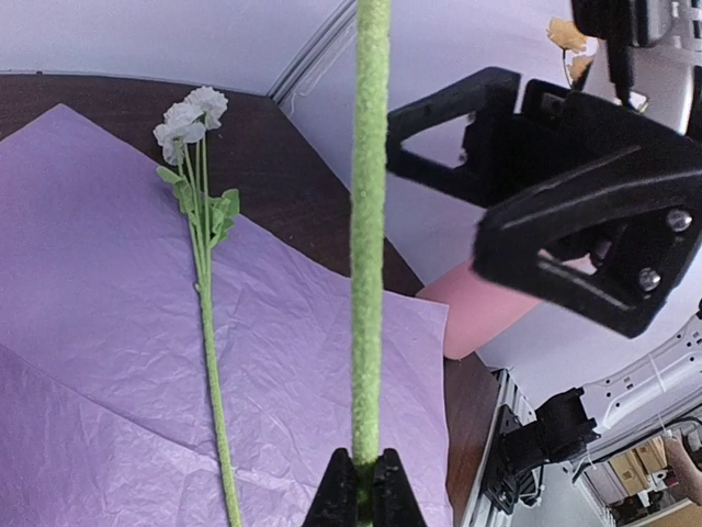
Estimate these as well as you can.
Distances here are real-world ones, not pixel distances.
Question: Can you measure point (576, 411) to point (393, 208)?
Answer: Roughly 18.1in.

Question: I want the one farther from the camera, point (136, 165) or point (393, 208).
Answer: Point (393, 208) is farther.

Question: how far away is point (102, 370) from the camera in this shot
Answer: It's about 7.9in away.

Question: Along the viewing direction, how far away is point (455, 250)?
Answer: 25.4in from the camera.

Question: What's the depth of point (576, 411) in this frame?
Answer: Depth: 15.6in.

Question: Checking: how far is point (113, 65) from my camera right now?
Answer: It's about 14.8in away.

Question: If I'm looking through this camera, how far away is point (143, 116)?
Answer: Estimated at 14.7in.

